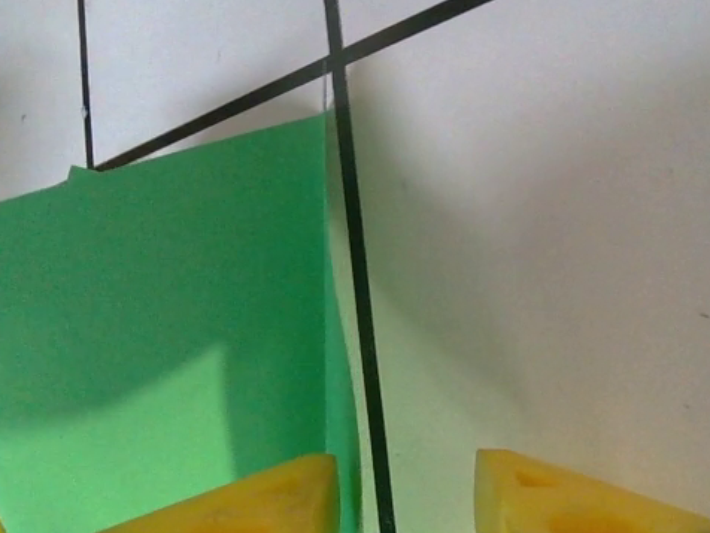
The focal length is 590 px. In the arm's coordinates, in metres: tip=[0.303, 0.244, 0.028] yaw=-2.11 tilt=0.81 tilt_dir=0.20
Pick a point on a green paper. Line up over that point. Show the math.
Green paper: at (129, 333)
Spot straight below the gripper: (456, 463)
Error right in the picture ~ -0.079 m
Error up in the picture ~ 0.024 m
Picture right, in the arm's axes = (cos(yaw), sin(yaw)) = (cos(-2.11), sin(-2.11)) = (-0.513, -0.858)
Picture up, in the arm's axes = (-sin(yaw), cos(yaw)) = (0.858, -0.513)
Move = error right * picture right + error up * picture up = -0.079 * (-0.513, -0.858) + 0.024 * (0.858, -0.513) = (0.061, 0.055) m
Target = tip + move = (0.303, 0.244) + (0.061, 0.055) = (0.364, 0.299) m
Distance to move = sqrt(0.061**2 + 0.055**2) = 0.082 m
Lined up to begin with (within 0.02 m)? 0.082 >= 0.02, so no
